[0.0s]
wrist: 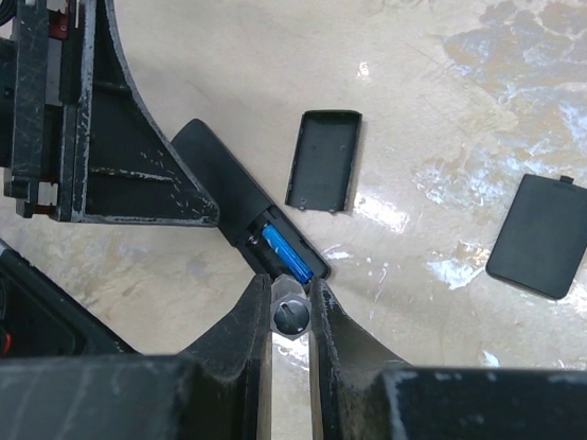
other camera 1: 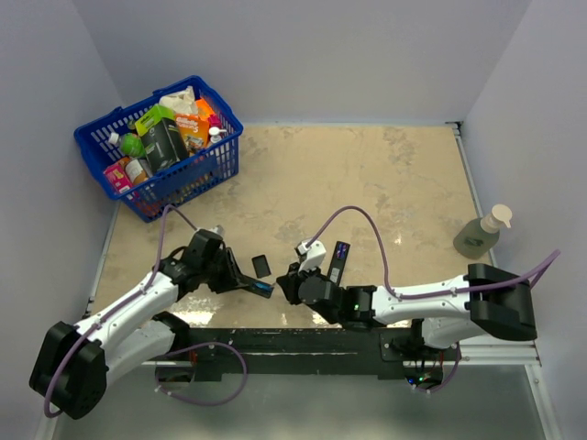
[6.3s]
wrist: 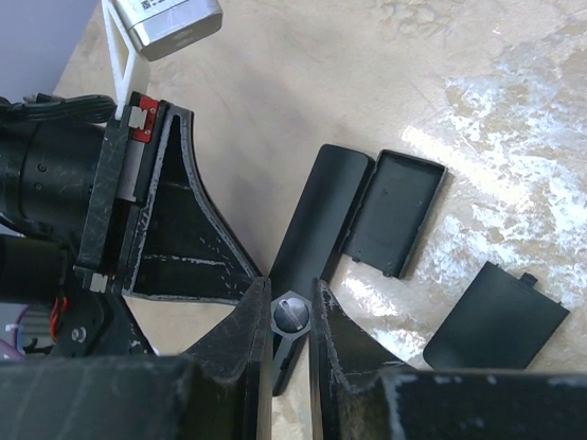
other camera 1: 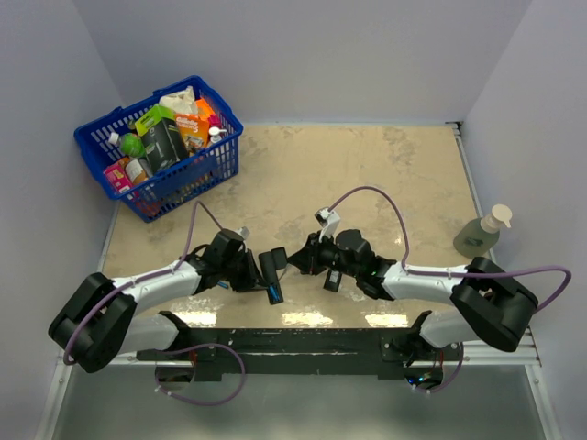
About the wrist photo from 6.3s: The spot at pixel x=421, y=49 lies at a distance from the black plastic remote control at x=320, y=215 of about 11cm.
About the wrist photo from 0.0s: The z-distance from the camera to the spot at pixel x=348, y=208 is 25cm.
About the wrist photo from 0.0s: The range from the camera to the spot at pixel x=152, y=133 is 21cm.
